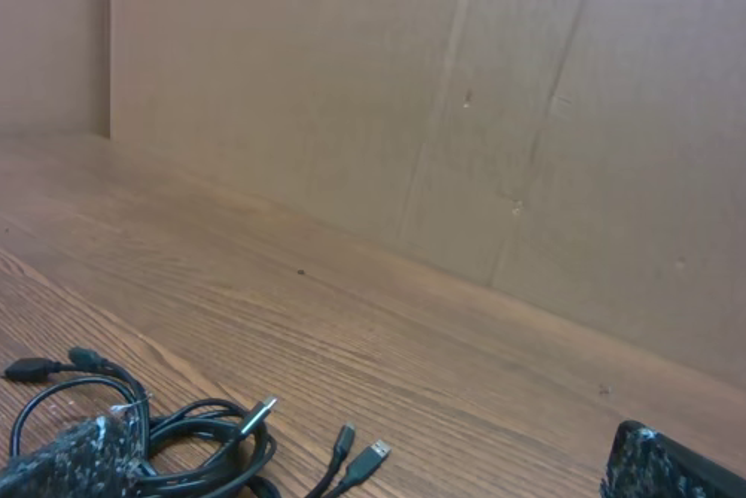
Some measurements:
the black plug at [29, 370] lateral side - left
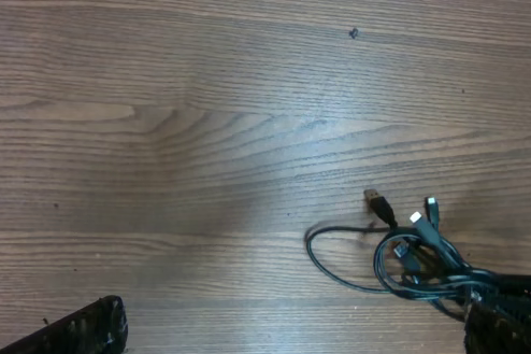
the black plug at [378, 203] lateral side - right
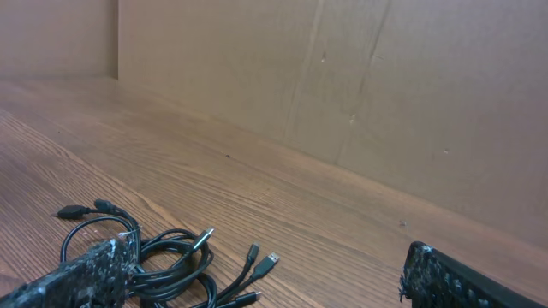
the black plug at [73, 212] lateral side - left
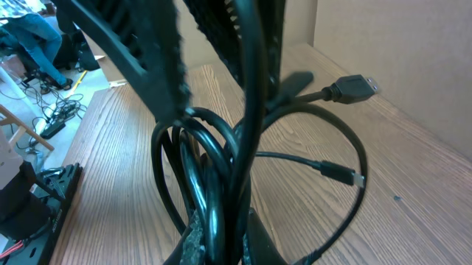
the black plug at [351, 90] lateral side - right
